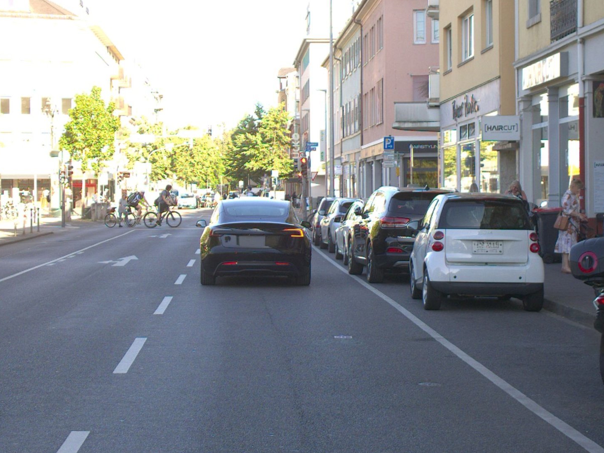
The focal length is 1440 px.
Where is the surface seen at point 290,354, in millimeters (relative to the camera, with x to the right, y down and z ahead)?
(-107, 1211, 13693)

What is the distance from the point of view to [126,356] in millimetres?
13386

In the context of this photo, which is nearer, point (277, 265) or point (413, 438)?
point (413, 438)

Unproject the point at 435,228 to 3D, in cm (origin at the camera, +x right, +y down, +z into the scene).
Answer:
(190, 3, 2049)

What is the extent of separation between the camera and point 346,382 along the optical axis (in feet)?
38.8

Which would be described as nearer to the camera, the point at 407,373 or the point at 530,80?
the point at 407,373

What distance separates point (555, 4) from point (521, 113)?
5.66 meters

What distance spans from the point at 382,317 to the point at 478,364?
15.8 ft

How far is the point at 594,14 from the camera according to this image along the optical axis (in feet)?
92.3

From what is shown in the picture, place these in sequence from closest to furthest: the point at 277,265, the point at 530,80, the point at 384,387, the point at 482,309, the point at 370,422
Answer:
the point at 370,422 → the point at 384,387 → the point at 482,309 → the point at 277,265 → the point at 530,80

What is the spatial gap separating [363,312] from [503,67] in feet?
69.4

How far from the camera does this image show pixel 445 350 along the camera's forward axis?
14.3 metres

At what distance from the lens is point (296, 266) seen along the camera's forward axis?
75.0ft

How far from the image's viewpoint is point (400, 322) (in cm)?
1714

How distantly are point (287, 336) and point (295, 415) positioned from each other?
5.46 metres

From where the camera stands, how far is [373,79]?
79.2 m

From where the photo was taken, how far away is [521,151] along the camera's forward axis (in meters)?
37.4

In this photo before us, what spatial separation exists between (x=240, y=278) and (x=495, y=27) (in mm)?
17107

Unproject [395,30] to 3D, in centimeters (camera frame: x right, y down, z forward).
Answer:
(447, -932, 6871)

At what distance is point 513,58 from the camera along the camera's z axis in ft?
123

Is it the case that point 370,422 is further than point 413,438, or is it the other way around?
point 370,422

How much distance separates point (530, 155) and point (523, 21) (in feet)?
14.2

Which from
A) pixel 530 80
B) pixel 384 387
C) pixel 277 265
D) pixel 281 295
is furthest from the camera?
pixel 530 80
